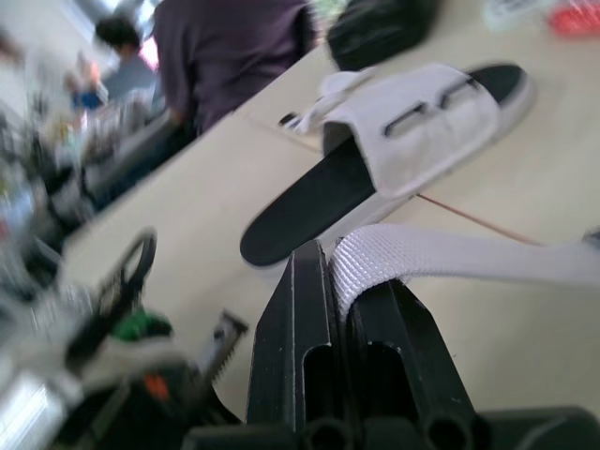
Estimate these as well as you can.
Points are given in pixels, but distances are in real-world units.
### From the spot at column 425, row 220, how far is the spot at column 157, row 24?
95.9 centimeters.

### please estimate depth for the spot at column 179, row 419
14.5 centimeters.

### If I'm looking through this camera, how far away is the spot at column 425, row 220?
23.0 centimeters.

